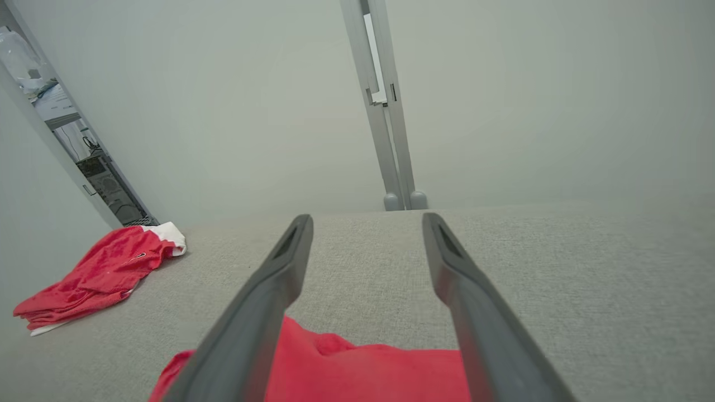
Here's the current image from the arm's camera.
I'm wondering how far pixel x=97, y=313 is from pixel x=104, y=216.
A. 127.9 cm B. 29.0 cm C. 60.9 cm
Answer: C
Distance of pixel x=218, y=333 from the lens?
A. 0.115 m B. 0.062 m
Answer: B
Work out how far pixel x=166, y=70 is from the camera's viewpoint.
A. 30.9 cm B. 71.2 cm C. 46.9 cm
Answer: B
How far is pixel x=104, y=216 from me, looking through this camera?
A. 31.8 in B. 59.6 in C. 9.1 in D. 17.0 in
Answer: A
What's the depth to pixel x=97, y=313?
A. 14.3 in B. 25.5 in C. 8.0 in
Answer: A
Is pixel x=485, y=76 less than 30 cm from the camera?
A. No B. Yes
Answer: A
